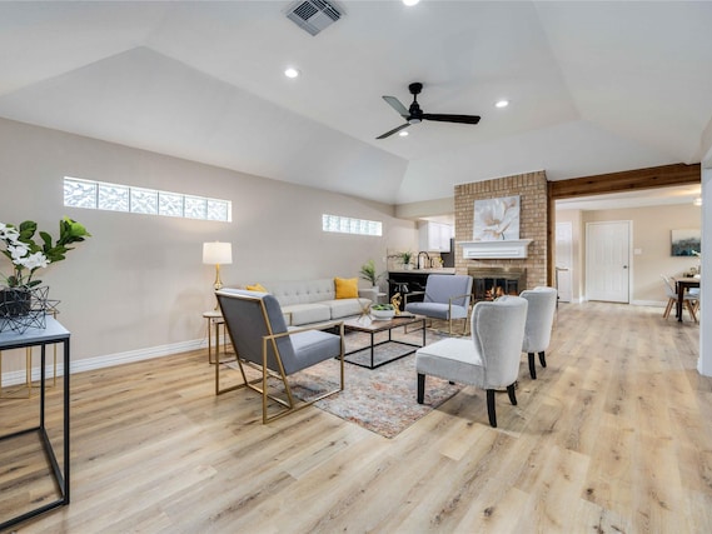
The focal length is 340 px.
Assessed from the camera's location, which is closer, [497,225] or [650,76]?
[650,76]

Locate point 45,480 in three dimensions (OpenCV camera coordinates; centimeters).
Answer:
(-169, 116, 178)

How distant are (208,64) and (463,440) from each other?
12.4ft

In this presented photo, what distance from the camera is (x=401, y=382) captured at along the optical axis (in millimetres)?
3282

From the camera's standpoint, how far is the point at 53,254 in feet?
9.37

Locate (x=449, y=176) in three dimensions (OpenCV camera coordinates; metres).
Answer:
(1.76, -1.71, 6.61)

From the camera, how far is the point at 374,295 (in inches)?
245

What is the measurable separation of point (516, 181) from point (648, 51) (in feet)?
12.5

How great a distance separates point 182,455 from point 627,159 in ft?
21.8

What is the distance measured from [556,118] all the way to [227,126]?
13.9ft

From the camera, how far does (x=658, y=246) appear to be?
856cm

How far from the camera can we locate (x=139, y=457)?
202 centimetres

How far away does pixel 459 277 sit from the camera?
5.57 m

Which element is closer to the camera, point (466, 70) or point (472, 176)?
point (466, 70)

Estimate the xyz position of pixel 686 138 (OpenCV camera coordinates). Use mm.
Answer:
(3530, -1384, 3867)

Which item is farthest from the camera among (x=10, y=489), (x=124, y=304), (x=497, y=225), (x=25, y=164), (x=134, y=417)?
(x=497, y=225)

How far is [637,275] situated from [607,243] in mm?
1016

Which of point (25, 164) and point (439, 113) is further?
point (439, 113)

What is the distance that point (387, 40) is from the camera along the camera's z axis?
2.81 m

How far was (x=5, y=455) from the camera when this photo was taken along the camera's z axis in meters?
1.99

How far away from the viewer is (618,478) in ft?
6.35

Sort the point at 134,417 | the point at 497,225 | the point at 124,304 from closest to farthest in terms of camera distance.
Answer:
the point at 134,417, the point at 124,304, the point at 497,225

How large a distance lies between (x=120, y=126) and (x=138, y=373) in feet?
8.53
